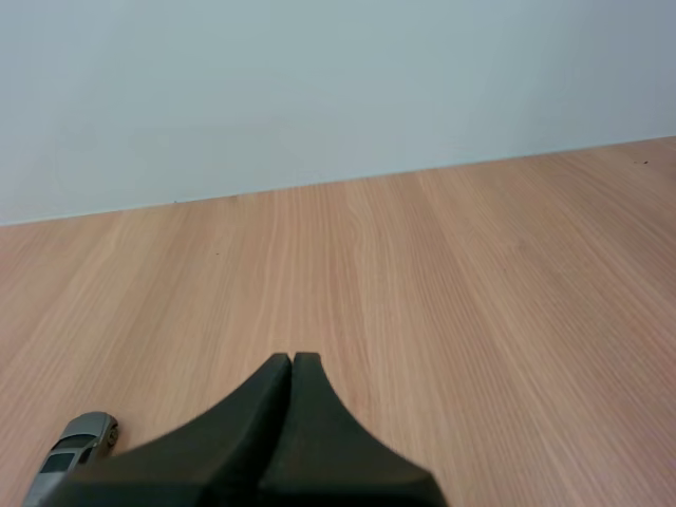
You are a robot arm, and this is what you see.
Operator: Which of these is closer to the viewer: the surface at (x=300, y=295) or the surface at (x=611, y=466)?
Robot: the surface at (x=611, y=466)
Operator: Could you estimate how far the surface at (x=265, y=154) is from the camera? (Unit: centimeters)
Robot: around 46 centimetres
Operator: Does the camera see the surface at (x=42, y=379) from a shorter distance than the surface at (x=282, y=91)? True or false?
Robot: true
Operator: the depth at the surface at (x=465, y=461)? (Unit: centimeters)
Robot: around 21 centimetres
